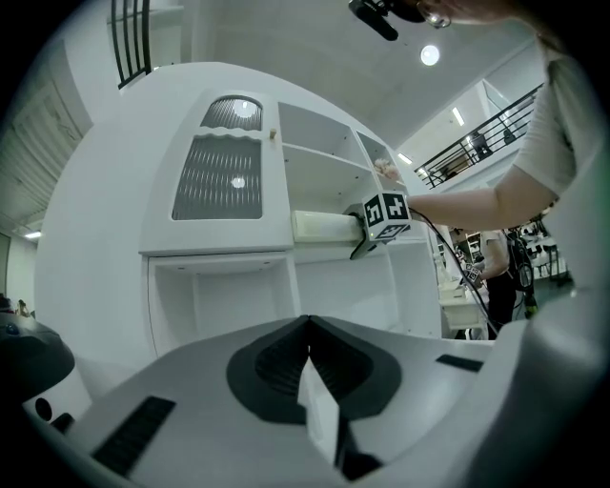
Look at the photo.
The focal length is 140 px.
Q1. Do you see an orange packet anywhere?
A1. Nope.

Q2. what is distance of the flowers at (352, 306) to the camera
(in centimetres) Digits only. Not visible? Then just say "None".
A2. None

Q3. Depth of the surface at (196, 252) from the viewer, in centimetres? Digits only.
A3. 21.1

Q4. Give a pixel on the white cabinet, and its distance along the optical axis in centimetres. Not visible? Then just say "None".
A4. (220, 256), 23.1cm

